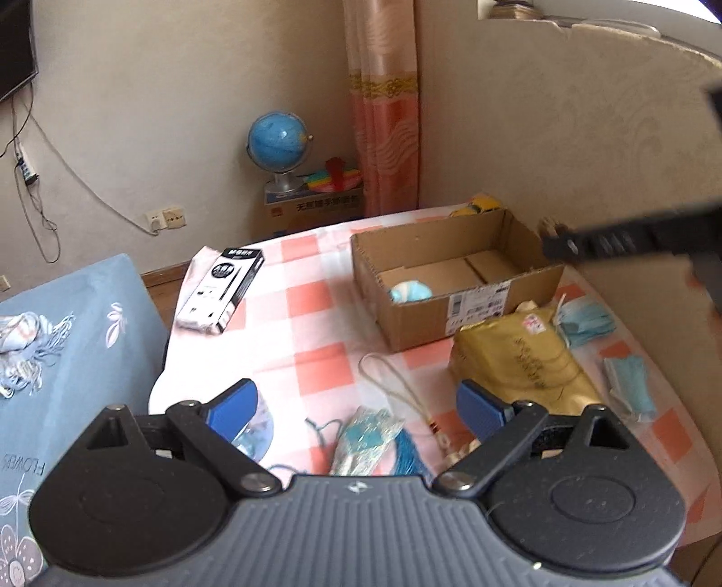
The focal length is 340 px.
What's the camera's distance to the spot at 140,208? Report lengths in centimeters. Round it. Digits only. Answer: 115
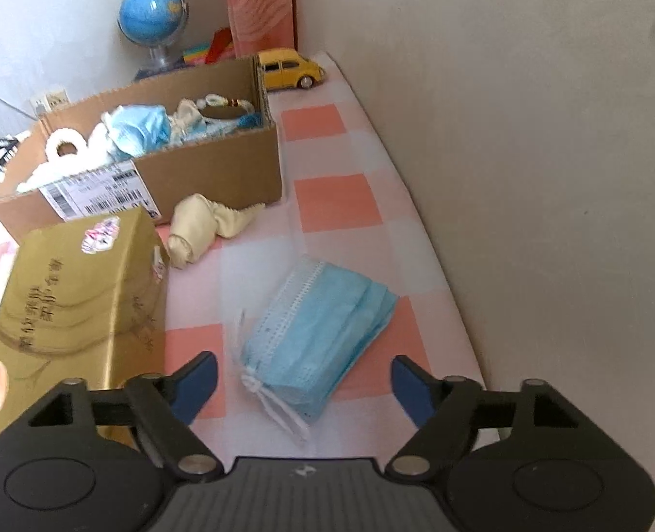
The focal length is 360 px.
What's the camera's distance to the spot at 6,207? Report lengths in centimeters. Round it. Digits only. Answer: 19
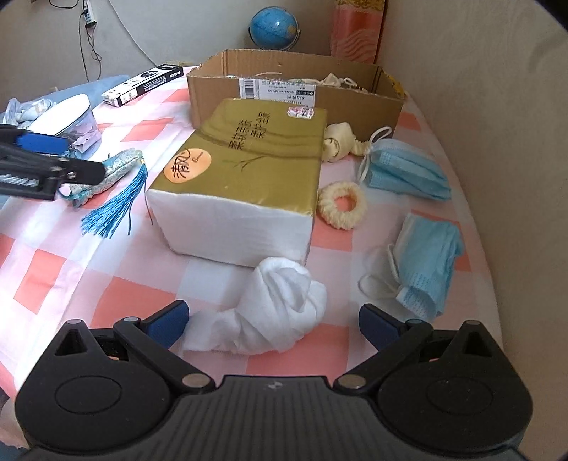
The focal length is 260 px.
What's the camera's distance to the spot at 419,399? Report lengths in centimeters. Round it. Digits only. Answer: 5
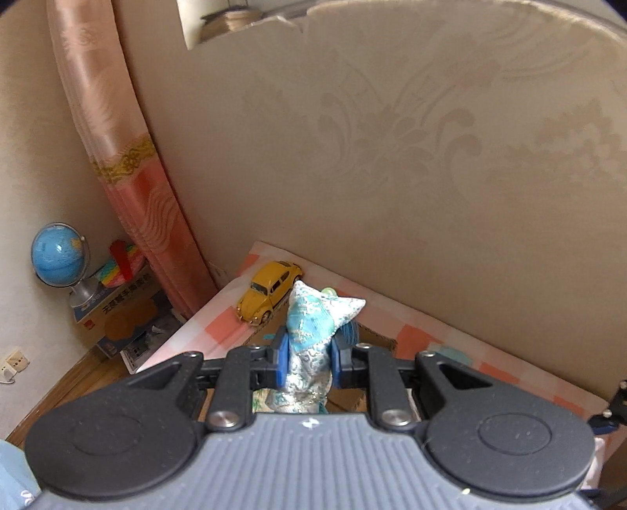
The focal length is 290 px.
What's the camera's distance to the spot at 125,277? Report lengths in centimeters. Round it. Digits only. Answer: 82
